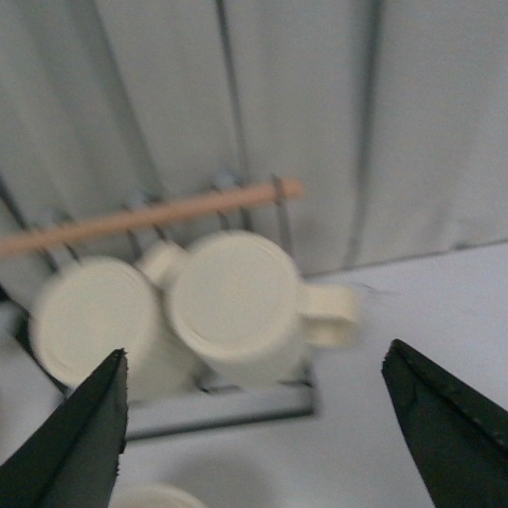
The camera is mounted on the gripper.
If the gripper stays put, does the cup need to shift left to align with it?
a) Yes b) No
a) Yes
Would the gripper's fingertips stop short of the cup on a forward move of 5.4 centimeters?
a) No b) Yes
b) Yes
